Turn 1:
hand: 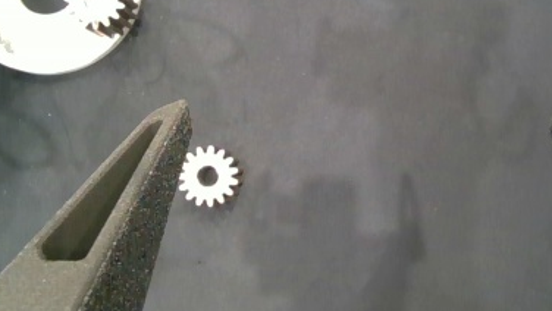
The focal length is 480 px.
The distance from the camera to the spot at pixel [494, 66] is 34.2 centimetres.
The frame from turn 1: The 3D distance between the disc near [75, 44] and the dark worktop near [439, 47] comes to 27.0 centimetres.
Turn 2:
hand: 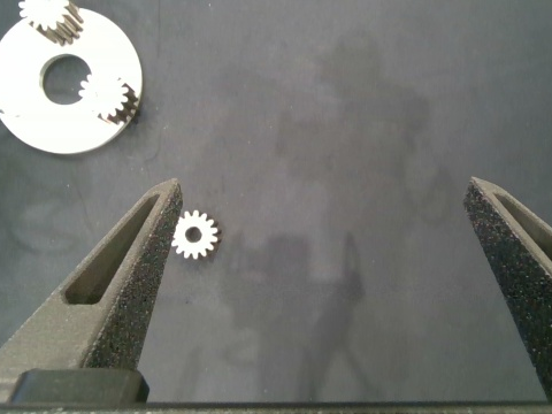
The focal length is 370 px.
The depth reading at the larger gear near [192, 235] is 34.1 centimetres.
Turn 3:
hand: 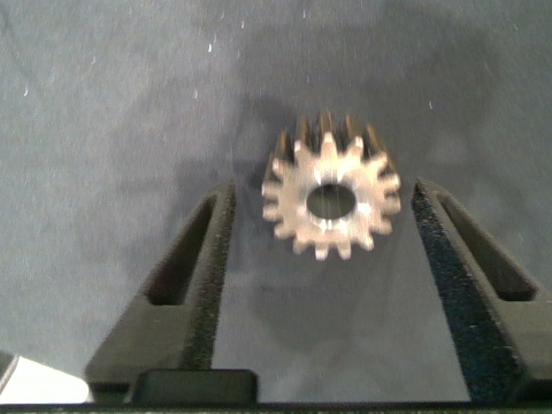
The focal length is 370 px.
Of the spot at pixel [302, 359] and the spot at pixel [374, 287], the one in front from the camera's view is the spot at pixel [374, 287].
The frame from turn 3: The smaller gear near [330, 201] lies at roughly 11.0 centimetres from the camera.
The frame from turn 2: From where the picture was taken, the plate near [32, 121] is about 35.3 centimetres away.
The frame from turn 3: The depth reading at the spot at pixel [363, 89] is 11.7 centimetres.
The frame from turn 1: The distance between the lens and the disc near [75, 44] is 36.5 centimetres.
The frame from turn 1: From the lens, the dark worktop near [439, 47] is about 34.6 centimetres away.
